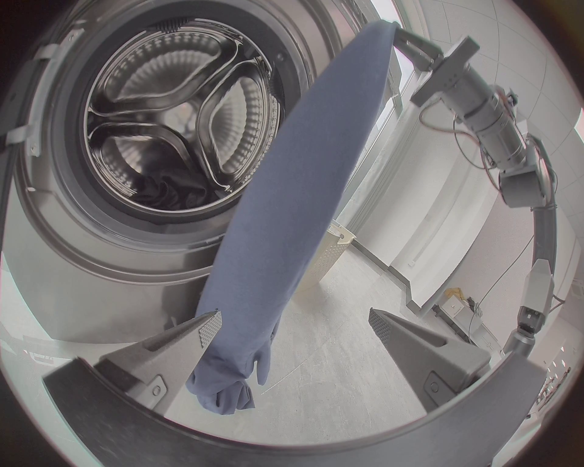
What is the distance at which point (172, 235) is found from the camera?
18.7 centimetres

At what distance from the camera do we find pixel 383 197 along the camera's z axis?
212.8cm

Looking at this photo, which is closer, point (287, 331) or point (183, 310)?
point (183, 310)

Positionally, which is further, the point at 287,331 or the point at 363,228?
the point at 363,228

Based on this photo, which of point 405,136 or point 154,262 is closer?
point 154,262

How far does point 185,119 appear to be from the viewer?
29.0 centimetres

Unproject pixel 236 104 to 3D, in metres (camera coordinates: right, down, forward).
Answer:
(-0.150, -0.355, 0.350)

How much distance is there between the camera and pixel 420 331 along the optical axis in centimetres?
5.2

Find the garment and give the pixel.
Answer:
(292, 200)

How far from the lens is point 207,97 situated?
0.284 metres

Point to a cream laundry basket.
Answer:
(328,253)

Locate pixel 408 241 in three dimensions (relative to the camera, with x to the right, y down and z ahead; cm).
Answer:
(178.5, 14.3, 205.6)

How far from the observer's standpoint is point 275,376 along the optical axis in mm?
344

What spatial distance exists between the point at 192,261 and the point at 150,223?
8.5cm

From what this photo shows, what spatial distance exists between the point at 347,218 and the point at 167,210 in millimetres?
1834

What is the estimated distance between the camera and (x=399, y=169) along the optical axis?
1964 mm

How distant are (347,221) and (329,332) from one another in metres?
1.444

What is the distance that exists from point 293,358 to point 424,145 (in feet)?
9.453

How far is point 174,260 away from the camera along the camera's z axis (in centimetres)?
20.2
